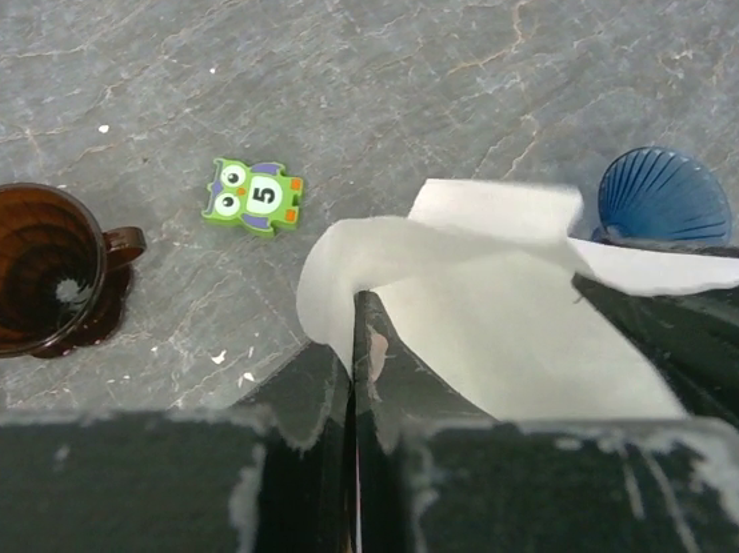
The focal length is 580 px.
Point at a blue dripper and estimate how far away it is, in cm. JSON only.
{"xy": [663, 196], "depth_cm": 41.7}
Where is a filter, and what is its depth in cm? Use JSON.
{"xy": [482, 315], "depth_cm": 13.9}
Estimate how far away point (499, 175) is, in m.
0.47
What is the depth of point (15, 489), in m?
0.03
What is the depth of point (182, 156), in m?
0.45
